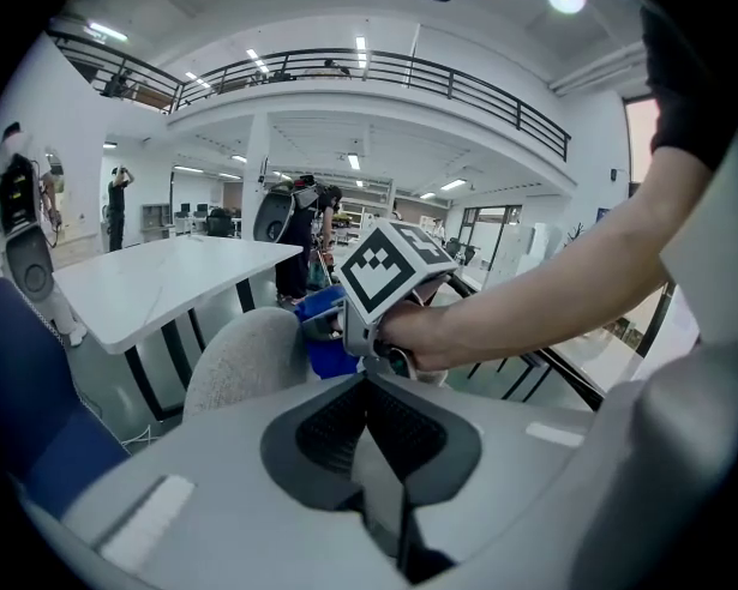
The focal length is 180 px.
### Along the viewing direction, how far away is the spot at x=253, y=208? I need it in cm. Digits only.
224.7

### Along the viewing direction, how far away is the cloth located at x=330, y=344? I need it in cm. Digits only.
23.2

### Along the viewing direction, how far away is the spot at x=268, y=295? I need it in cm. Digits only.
184.2

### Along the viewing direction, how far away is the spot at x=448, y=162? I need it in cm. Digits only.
334.7

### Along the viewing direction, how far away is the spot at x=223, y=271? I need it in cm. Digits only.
33.8

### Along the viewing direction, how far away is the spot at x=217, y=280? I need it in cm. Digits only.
29.2

